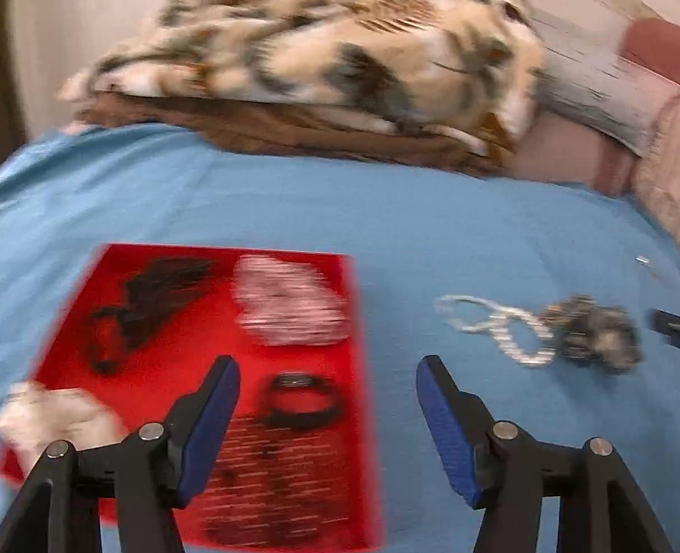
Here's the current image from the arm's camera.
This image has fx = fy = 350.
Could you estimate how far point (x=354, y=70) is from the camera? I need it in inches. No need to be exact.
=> 17
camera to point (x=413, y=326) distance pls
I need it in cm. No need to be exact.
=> 30
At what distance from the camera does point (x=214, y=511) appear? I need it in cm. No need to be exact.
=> 14
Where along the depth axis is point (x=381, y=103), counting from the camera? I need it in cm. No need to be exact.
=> 47
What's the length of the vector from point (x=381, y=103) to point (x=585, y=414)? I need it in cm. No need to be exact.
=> 48
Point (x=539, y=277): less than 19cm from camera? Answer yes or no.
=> No.
